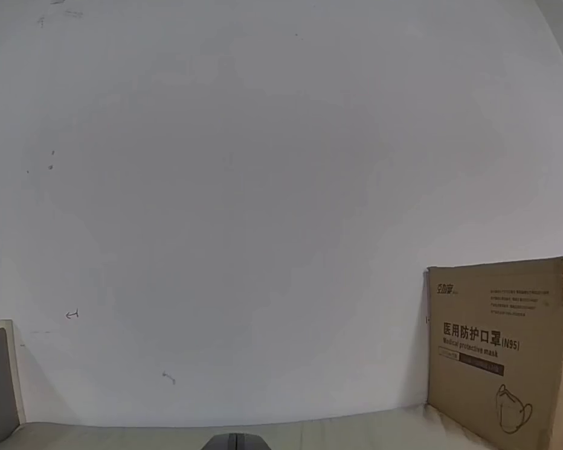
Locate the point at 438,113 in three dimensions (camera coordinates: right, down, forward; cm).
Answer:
(65.5, -48.2, 131.4)

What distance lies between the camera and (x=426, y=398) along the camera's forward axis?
1101 mm

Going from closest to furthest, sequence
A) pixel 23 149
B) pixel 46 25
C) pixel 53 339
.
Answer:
pixel 53 339, pixel 23 149, pixel 46 25

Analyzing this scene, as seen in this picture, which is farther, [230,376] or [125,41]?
[125,41]

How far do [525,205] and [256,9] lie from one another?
1.410 meters

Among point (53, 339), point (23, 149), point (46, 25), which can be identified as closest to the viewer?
point (53, 339)

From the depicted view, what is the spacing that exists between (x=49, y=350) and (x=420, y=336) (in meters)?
1.331

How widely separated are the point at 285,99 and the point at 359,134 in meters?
0.293

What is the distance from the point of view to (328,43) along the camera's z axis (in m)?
1.300

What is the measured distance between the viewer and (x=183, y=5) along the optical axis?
125.9cm

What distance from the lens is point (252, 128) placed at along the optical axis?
118.4 centimetres

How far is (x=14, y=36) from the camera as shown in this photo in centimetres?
114.2

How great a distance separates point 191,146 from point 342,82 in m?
0.626

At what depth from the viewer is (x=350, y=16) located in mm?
1347

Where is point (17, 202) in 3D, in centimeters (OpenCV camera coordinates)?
(-95.8, -12.7, 101.8)

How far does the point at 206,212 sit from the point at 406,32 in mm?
1208

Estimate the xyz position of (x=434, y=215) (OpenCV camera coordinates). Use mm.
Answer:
(574, -54, 1229)

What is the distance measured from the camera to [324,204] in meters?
1.171

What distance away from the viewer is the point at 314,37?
129.7 centimetres

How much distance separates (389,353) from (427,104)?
992 millimetres

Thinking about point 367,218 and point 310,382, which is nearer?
point 310,382

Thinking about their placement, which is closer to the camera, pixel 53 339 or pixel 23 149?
pixel 53 339

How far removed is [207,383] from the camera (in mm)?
1006
